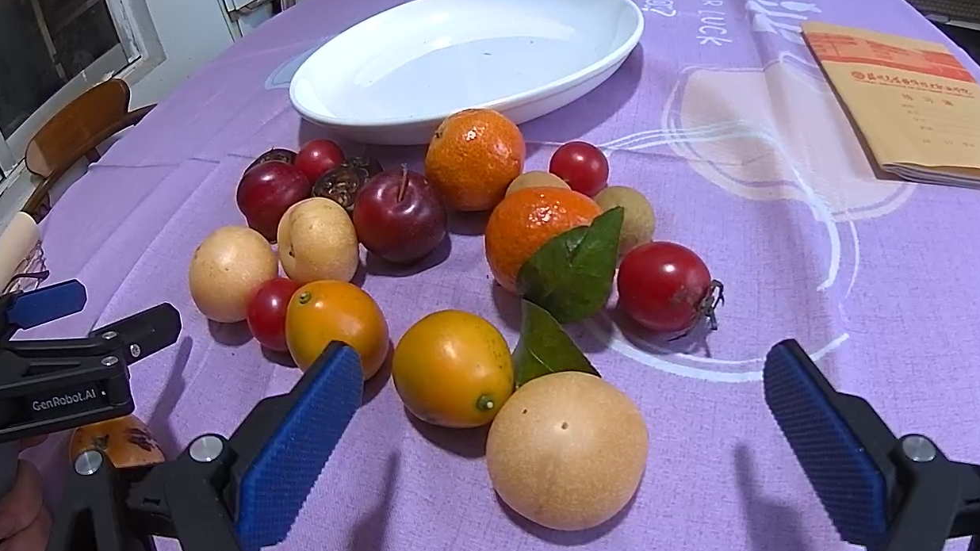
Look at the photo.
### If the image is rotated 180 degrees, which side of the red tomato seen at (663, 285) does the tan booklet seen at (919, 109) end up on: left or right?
left

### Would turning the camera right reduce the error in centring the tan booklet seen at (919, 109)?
yes

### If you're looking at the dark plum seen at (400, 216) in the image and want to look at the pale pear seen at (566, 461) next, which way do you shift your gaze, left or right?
right

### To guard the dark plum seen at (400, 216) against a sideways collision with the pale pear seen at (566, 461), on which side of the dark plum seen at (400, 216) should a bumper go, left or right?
right

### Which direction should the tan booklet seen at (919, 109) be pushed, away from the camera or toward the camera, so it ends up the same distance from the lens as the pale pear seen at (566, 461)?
toward the camera

